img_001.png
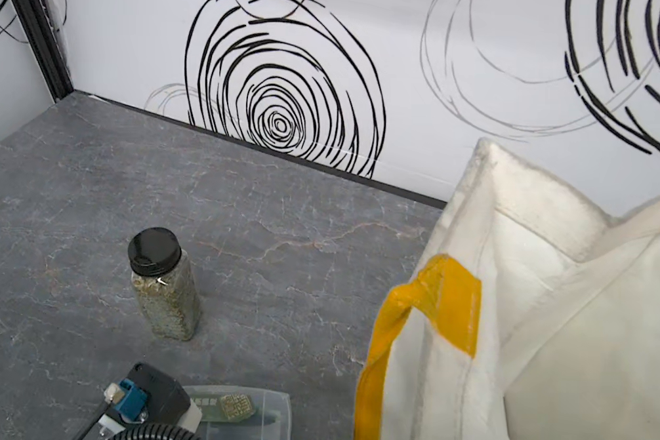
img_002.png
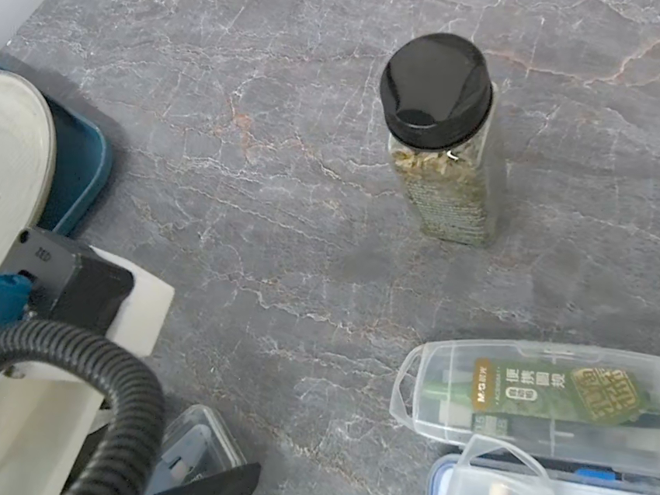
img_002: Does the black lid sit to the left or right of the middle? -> right
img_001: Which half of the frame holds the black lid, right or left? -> left
